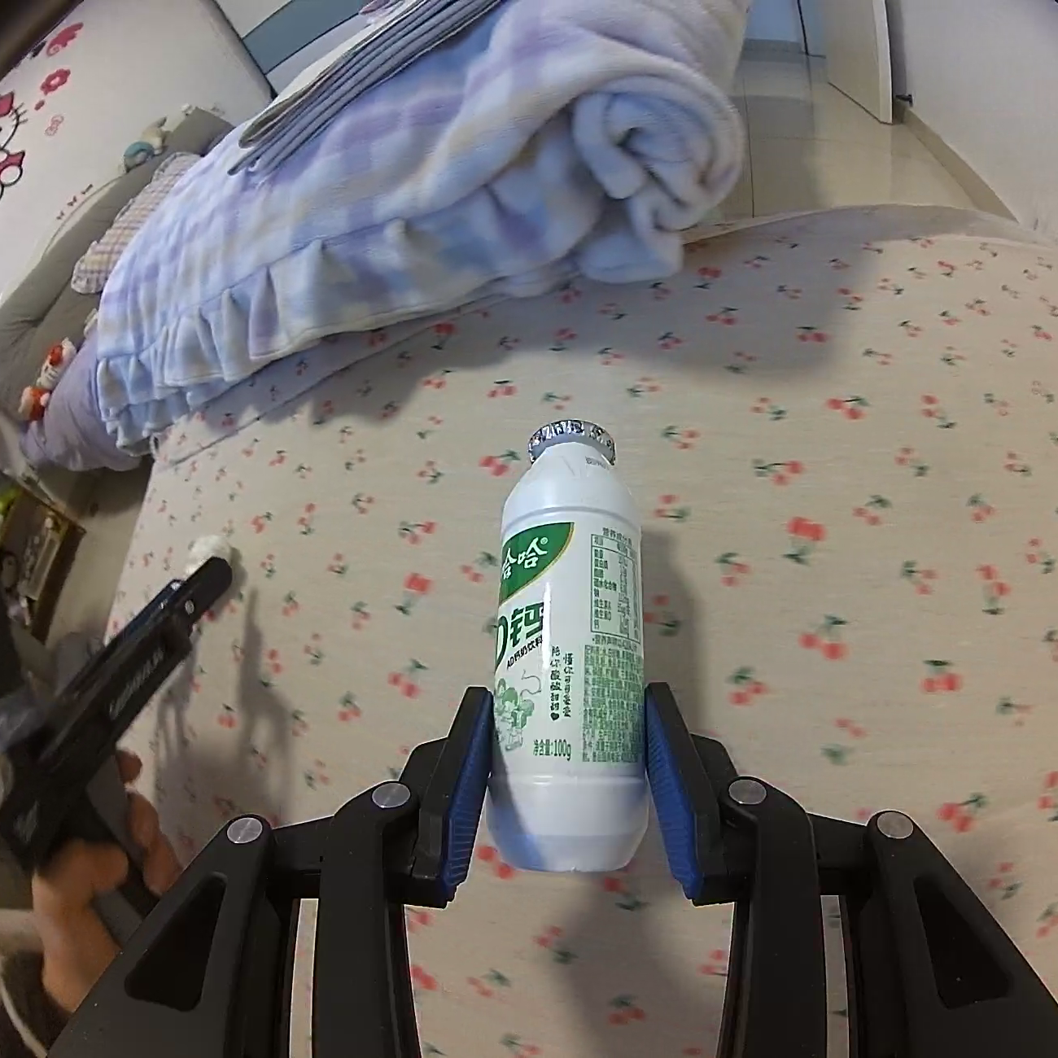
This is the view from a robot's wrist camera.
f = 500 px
breadth of the white bottle - 0.03 m
lens-to-white bottle distance - 0.09 m
